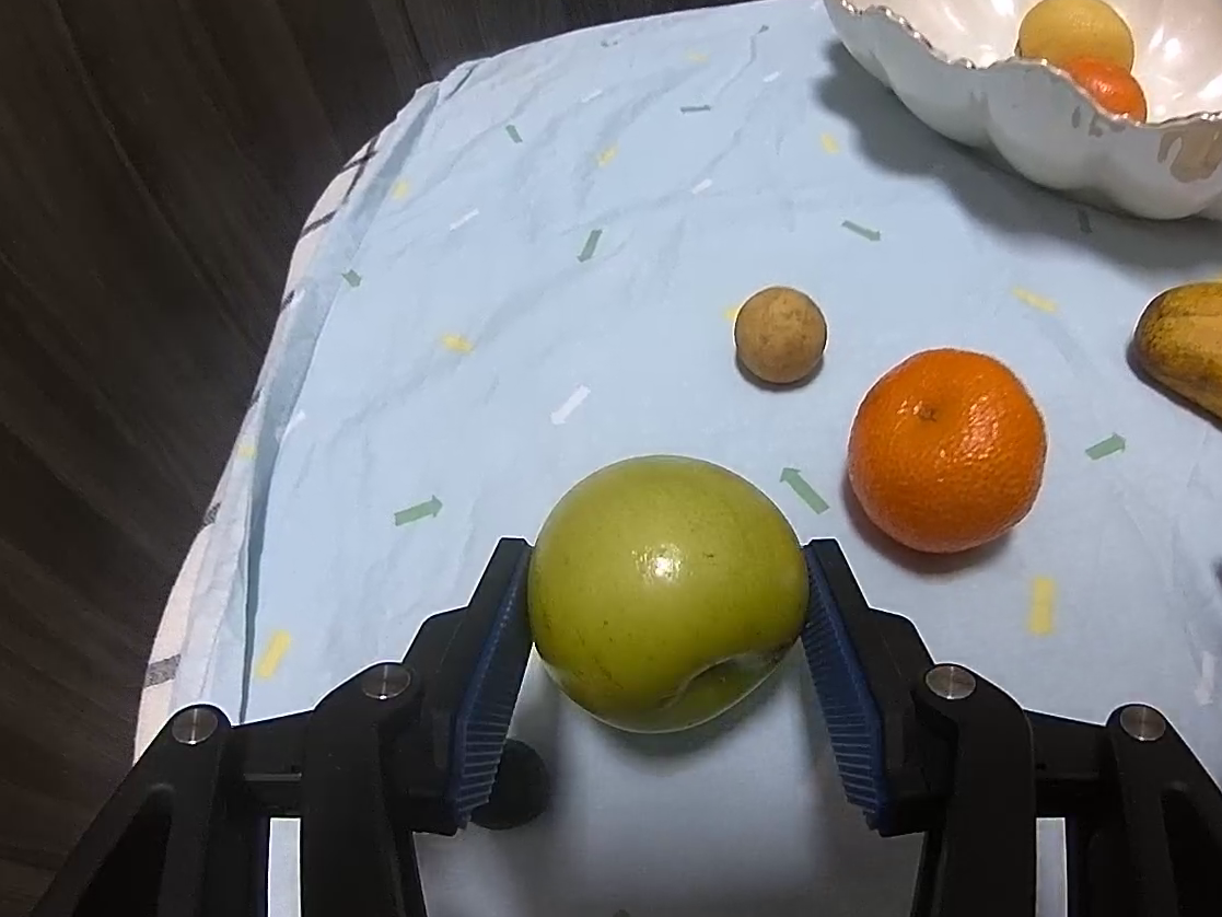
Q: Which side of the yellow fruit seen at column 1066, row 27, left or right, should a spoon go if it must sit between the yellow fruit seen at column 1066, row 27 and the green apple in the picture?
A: left
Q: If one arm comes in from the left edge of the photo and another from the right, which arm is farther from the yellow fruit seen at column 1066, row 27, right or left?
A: left
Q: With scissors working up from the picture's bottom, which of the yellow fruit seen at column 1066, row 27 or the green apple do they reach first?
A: the green apple
